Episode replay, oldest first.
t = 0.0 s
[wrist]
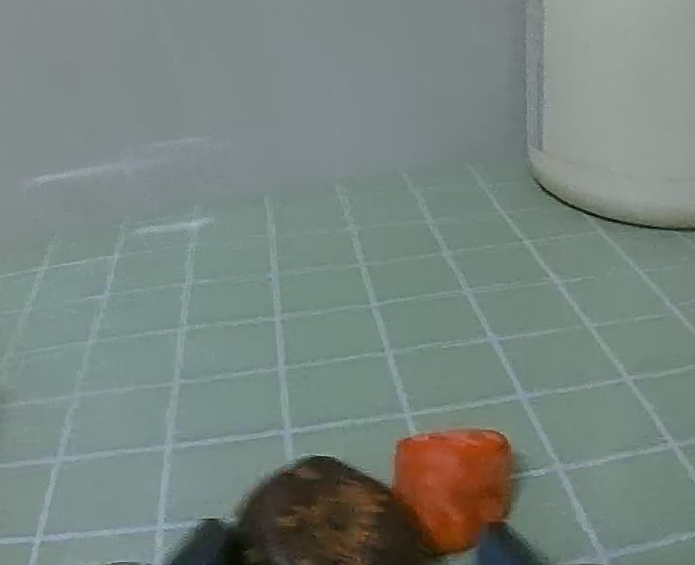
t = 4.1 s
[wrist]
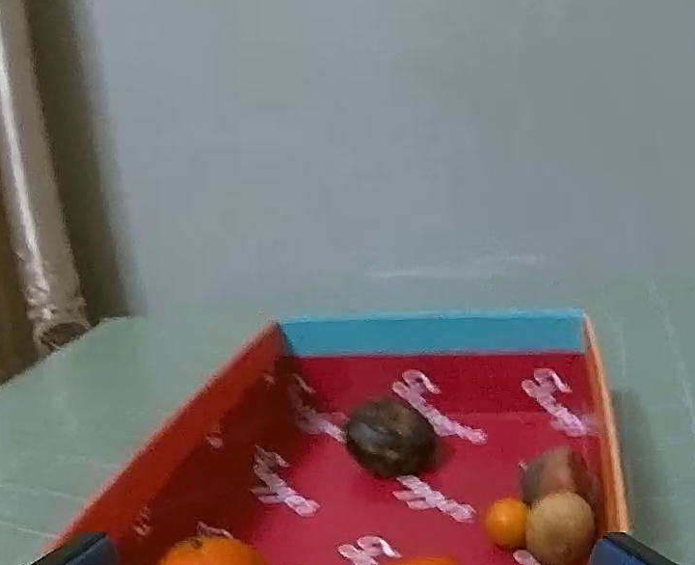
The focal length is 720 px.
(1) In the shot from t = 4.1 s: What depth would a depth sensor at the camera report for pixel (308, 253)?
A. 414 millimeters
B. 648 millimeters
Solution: B. 648 millimeters
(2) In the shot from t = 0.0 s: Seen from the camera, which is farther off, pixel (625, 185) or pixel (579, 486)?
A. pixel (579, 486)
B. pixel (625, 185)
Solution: B. pixel (625, 185)
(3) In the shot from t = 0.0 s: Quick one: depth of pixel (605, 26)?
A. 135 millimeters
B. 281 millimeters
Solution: B. 281 millimeters
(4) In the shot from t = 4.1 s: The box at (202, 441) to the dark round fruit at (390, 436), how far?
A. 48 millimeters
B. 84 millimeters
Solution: B. 84 millimeters
